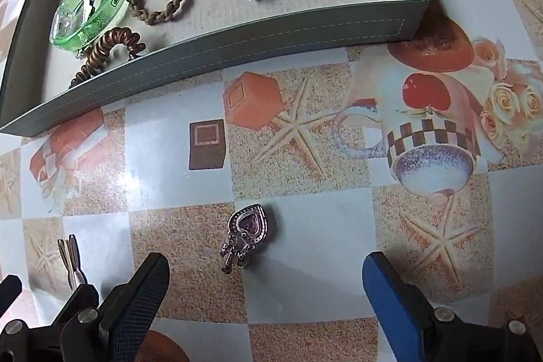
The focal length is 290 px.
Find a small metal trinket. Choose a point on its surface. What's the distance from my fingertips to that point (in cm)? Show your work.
Where the fingertips would meet: at (267, 260), depth ≈ 12.9 cm
Small metal trinket: at (247, 225), depth ≈ 13.3 cm
Ahead = object depth − fingertip depth = 13.3 − 12.9 = 0.4 cm
Right of the fingertips ≈ -0.9 cm
Down from the fingertips ≈ -1.6 cm
Straight-line distance = √(ahead² + right² + down²) = √(0.4² + (-0.9)² + (-1.6)²) = 1.9 cm
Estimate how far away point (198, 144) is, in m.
0.146
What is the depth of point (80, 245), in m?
0.161
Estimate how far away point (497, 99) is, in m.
0.113
